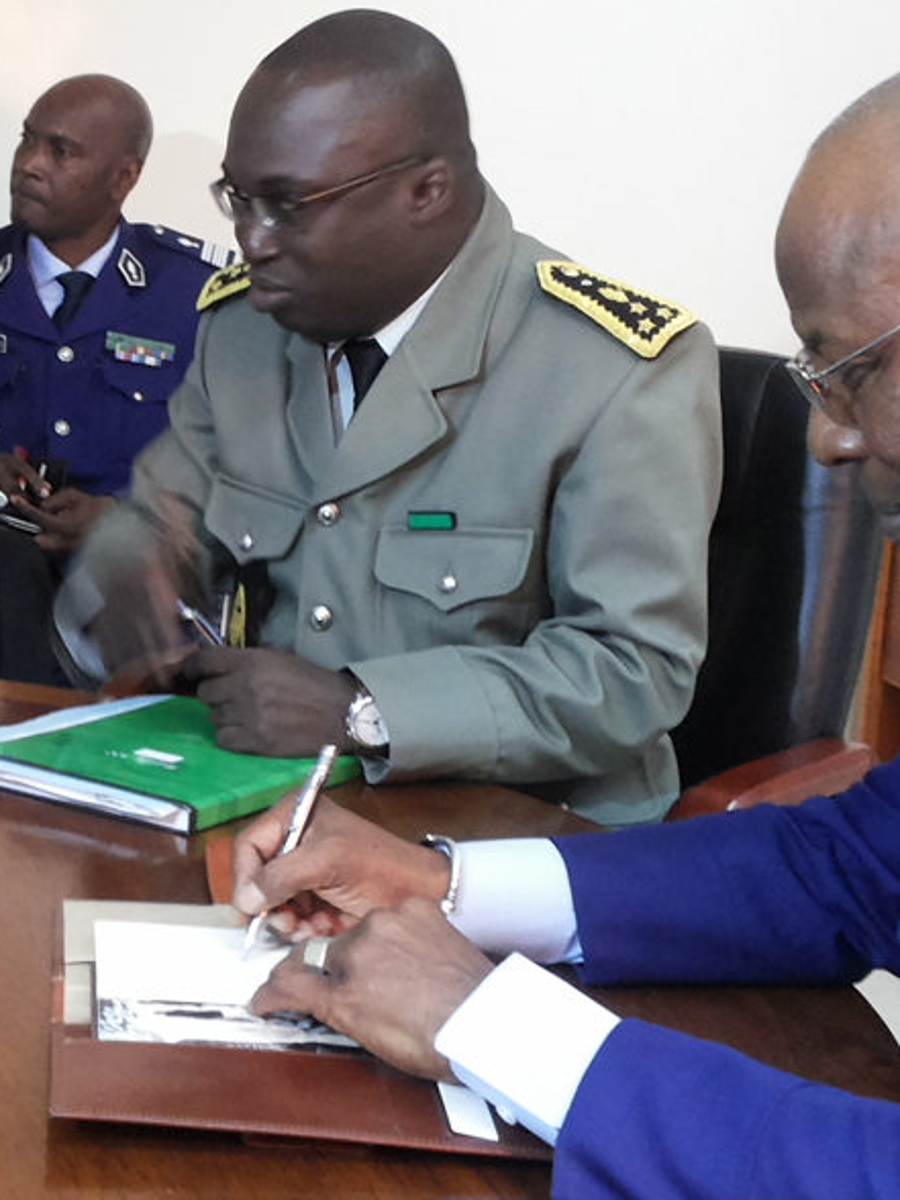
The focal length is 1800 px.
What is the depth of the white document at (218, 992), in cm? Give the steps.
Endpoints: (93, 1031), (356, 1044)
Actual size ≈ 16.2 cm
Size in pixels = √((356 − 93)² + (1044 − 1031)²) = 263 px
Distance = focal length × actual size ÷ size in pixels = 1800 × 16.2 ÷ 263 = 110.9 cm
